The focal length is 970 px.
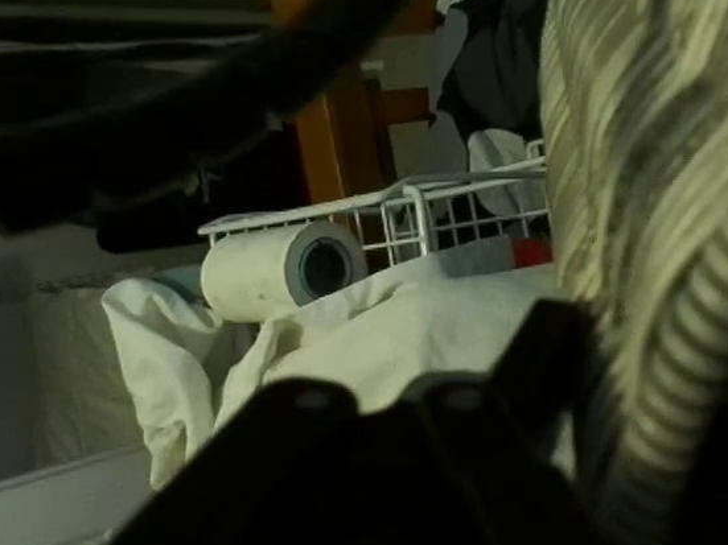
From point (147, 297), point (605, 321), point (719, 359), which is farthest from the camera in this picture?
point (147, 297)

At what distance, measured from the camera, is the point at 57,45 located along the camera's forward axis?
203.9 cm

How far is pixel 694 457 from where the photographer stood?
11.5cm

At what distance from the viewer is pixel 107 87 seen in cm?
213.1

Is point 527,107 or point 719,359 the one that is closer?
point 719,359

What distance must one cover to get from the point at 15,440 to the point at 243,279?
65.21 inches

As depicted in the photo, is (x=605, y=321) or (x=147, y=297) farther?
(x=147, y=297)

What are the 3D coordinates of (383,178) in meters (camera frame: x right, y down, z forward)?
(0.022, -0.102, 1.057)

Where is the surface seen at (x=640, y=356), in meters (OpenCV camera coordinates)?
(0.033, 0.010, 0.114)

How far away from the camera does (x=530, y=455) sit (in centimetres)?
10.7

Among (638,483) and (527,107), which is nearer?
(638,483)

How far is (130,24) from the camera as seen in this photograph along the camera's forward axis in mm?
2117

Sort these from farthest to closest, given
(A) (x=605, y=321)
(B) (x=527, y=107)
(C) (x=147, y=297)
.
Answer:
(B) (x=527, y=107) > (C) (x=147, y=297) > (A) (x=605, y=321)

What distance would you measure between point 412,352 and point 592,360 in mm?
416

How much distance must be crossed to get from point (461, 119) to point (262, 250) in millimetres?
449

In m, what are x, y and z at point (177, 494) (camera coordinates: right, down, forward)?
(-0.020, 0.024, 0.107)

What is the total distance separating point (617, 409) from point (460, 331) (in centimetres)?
42.6

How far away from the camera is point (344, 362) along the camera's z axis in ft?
1.909

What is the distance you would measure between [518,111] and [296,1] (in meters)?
0.265

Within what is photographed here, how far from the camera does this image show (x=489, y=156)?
100.3 centimetres

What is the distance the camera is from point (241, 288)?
25.25 inches

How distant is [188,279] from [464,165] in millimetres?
401

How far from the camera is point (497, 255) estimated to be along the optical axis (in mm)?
638
